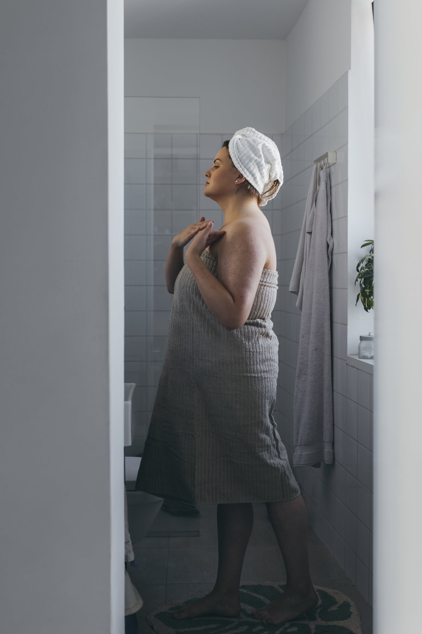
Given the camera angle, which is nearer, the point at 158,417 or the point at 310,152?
the point at 158,417

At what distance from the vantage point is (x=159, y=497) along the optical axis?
69.8 inches

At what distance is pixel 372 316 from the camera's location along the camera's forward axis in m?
2.08

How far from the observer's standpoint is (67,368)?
93 centimetres

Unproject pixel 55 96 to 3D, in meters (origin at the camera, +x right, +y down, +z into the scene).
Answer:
(-0.26, -0.36, 0.90)

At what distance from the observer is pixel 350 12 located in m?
2.03

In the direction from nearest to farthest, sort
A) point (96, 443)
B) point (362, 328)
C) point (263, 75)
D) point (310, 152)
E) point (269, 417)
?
1. point (96, 443)
2. point (269, 417)
3. point (362, 328)
4. point (310, 152)
5. point (263, 75)

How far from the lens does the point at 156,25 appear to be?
115 inches

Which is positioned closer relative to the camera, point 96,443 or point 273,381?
point 96,443

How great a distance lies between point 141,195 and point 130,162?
0.48ft

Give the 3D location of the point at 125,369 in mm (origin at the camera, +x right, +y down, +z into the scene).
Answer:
(-355, 215, 2311)

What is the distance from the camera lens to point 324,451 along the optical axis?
88.1 inches

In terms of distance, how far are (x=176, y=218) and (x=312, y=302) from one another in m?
0.65

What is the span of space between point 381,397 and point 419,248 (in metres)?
0.23

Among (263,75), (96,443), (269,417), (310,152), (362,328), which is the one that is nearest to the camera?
(96,443)

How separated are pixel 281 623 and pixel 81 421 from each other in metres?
1.18

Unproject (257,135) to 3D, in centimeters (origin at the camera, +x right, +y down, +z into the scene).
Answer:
(15, -59, 179)

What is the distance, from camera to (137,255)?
2.27m

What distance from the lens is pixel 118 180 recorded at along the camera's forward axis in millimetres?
1050

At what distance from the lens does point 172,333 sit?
1.74 meters

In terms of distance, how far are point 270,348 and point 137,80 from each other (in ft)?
6.73

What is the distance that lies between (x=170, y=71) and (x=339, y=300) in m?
1.76

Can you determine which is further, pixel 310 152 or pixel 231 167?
pixel 310 152
